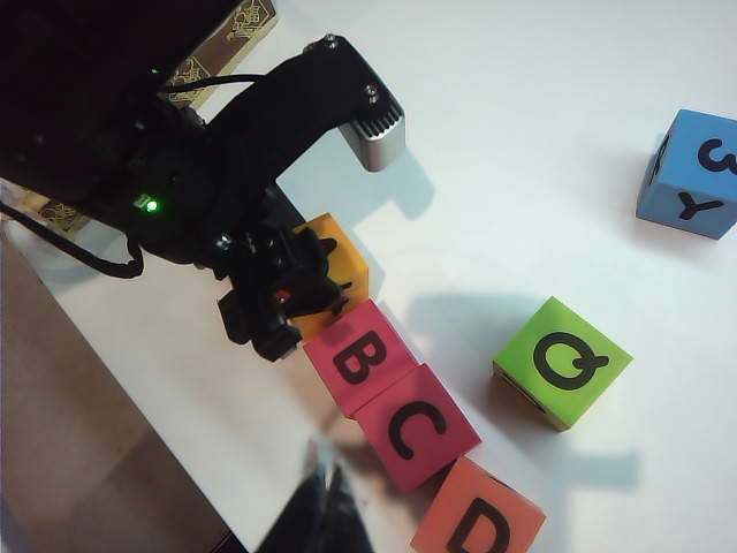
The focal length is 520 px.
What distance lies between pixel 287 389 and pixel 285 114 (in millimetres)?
204

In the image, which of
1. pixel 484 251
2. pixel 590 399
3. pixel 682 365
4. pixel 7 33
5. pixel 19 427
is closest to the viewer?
pixel 7 33

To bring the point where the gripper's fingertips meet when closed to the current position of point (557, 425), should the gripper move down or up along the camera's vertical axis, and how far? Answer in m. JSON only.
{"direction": "down", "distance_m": 0.048}

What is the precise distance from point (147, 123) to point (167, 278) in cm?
23.4

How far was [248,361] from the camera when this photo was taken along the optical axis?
372 millimetres

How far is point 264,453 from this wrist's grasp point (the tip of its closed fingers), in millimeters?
273

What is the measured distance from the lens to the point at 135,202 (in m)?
0.20

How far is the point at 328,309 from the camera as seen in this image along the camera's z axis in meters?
0.30

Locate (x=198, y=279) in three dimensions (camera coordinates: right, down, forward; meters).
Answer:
(-0.135, 0.004, 0.402)

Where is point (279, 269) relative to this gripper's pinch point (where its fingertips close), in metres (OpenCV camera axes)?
(-0.031, -0.040, 0.123)

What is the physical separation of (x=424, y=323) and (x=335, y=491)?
0.27m

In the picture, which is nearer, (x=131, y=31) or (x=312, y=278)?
(x=131, y=31)

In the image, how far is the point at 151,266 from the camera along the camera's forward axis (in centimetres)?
41.4

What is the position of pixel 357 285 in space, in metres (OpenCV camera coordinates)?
(-0.011, 0.006, 0.313)

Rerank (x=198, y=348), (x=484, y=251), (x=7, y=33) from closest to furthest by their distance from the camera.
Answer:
1. (x=7, y=33)
2. (x=484, y=251)
3. (x=198, y=348)

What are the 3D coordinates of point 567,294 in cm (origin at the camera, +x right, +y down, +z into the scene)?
(12.4, 1.3, 33.9)

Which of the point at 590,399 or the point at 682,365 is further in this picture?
the point at 682,365

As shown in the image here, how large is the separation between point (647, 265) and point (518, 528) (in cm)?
18.2

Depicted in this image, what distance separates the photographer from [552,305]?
11.40 inches

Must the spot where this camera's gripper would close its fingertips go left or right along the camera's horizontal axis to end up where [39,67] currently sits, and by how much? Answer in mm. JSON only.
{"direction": "left", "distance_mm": 88}

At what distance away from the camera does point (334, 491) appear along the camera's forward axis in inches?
3.43

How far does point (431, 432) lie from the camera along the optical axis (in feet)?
0.93

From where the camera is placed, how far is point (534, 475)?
1.018ft

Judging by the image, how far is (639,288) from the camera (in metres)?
0.33

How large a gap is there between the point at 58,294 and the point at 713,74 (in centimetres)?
51.8

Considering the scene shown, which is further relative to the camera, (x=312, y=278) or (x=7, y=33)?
(x=312, y=278)

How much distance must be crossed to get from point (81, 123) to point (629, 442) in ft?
1.03
